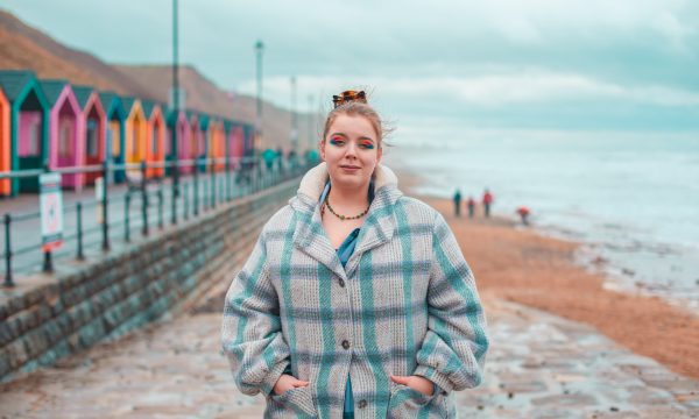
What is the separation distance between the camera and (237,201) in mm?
20344

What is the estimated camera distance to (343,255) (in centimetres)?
238

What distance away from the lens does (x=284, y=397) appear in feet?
7.86

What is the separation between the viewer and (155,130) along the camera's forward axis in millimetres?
32344

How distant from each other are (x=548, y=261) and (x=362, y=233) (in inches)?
802

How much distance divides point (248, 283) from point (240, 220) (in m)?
17.4

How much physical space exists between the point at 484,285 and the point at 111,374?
1092cm

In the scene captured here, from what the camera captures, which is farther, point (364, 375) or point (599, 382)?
point (599, 382)

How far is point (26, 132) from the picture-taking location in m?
20.1

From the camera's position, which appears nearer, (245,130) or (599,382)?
(599,382)

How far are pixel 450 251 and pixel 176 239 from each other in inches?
420

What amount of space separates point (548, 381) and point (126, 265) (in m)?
5.41

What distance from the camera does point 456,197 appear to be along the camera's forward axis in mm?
36406

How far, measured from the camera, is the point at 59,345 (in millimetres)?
7246

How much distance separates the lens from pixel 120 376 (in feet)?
22.0

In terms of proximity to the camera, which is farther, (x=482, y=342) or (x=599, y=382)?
(x=599, y=382)

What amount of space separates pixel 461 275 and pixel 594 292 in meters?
14.7

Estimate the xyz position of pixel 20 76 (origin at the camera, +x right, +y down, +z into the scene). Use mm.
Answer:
(-7896, -3200, 19094)

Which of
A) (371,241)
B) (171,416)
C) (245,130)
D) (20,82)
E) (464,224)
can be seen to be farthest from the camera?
(245,130)

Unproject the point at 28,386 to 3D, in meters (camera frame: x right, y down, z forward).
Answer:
(-2.44, 1.35, 6.04)

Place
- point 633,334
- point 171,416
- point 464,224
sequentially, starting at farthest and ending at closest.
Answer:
point 464,224, point 633,334, point 171,416

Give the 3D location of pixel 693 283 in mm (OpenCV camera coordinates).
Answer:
(8063, 1733, 18641)

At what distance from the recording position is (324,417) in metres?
2.39
